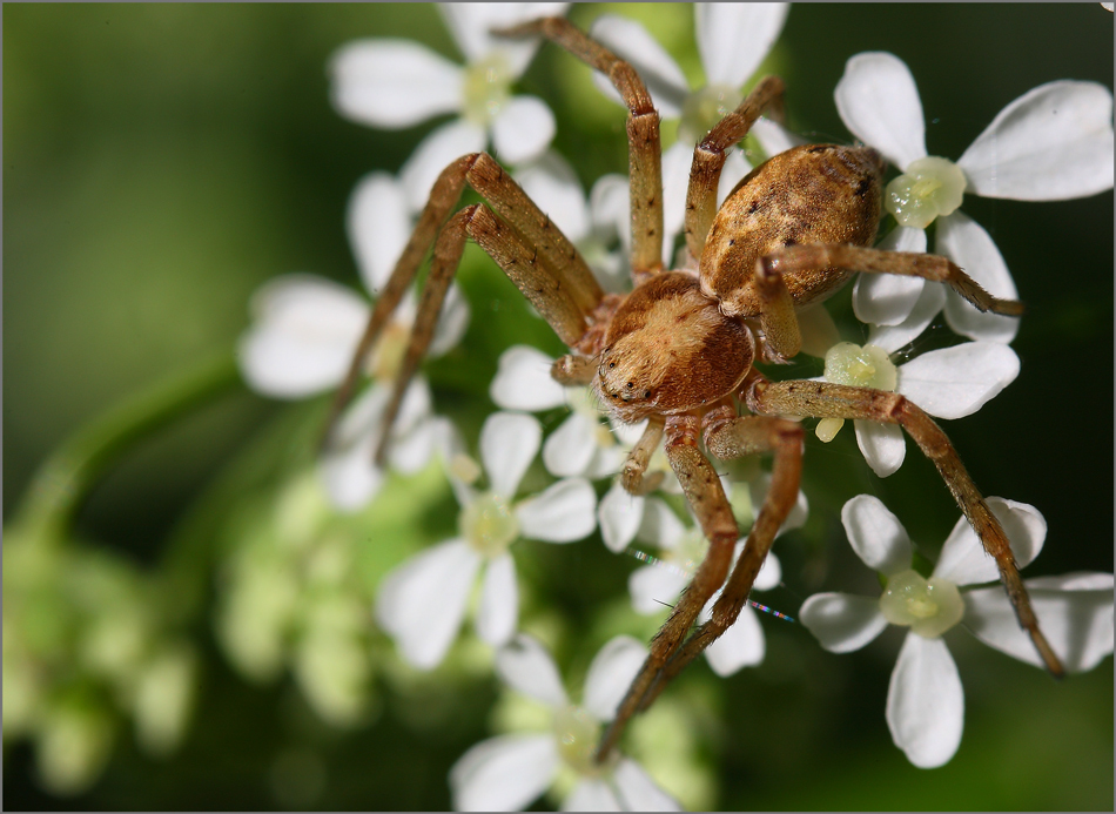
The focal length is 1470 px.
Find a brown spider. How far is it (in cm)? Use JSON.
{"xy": [698, 329], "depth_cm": 2.4}
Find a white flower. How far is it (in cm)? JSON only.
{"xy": [330, 340], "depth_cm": 2.8}
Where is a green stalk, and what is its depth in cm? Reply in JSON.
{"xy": [113, 442], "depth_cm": 2.6}
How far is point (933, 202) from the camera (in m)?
0.022
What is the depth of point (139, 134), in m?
0.034
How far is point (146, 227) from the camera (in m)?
0.034
